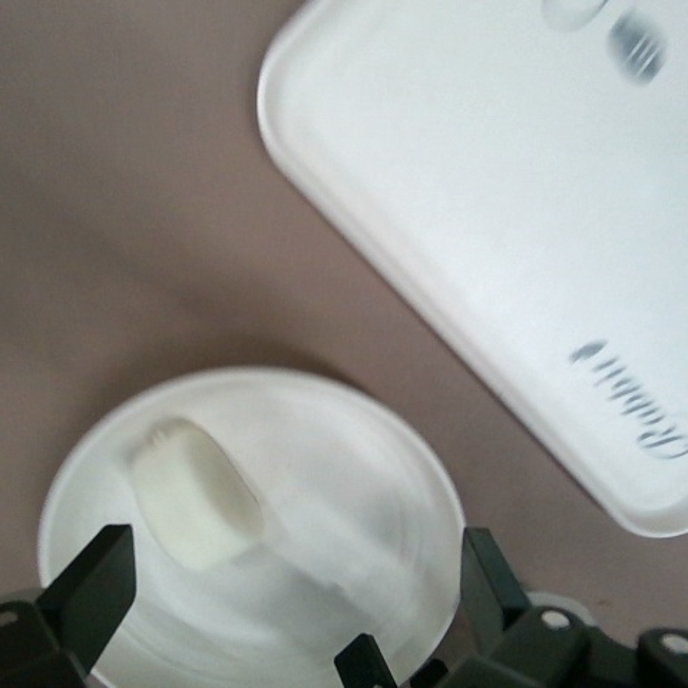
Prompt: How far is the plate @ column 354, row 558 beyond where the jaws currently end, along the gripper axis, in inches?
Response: Approximately 4.6 in.

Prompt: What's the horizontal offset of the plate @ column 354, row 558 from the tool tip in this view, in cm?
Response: 2.1 cm to the right.

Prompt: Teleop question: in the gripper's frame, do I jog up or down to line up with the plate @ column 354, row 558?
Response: Down.

